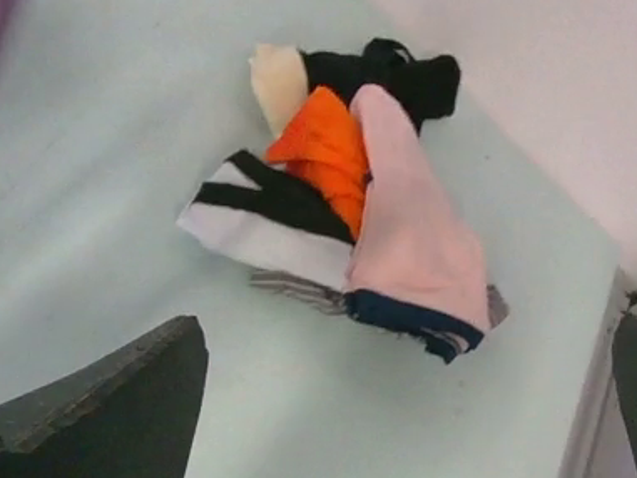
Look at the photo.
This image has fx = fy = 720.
Compute the depth of the spot at pixel (572,174) in camera coordinates.

0.737 m.

Range to the spot at pixel (482,50)?

0.705 m.

Which lies at a shorter distance from the camera: the spot at pixel (136,346) or the spot at pixel (365,171)?

The spot at pixel (136,346).

